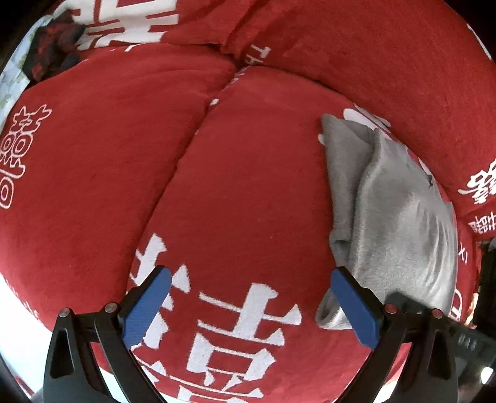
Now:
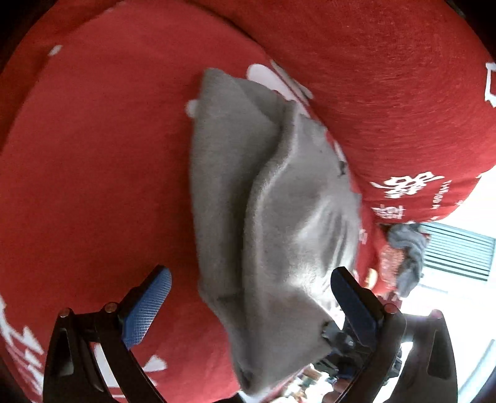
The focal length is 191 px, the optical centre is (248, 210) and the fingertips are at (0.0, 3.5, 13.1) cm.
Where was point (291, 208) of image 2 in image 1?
[388, 197]
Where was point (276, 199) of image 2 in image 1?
[376, 189]
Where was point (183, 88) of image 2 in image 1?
[312, 127]
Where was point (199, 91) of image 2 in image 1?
[322, 128]
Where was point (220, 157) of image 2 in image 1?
[344, 164]
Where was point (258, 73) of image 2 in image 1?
[350, 115]
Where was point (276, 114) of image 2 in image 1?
[369, 139]
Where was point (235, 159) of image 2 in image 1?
[351, 164]
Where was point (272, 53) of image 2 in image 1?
[352, 99]
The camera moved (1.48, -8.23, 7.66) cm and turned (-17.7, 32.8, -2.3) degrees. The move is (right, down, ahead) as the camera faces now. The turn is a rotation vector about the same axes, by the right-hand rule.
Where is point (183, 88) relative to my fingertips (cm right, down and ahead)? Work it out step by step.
Same point in image 1: (312, 127)
Lens distortion: too large to triangulate
Depth ≈ 11.8 cm
Right of the camera ≈ -5.0 cm
Down from the camera ≈ -9.4 cm
Offset = (right, down, depth) - fingertips = (-5.0, -9.4, 11.8) - (0.0, 3.5, 13.1) = (-5.0, -12.9, -1.3) cm
Would the fingertips close on that exact spot? no
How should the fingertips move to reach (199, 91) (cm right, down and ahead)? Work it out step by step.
Same point in image 1: (322, 128)
Lens distortion: too large to triangulate
Depth ≈ 12.8 cm
Right of the camera ≈ -4.0 cm
Down from the camera ≈ -9.6 cm
Offset = (right, down, depth) - fingertips = (-4.0, -9.6, 12.8) - (0.0, 3.5, 13.1) = (-4.0, -13.1, -0.3) cm
Would the fingertips close on that exact spot? no
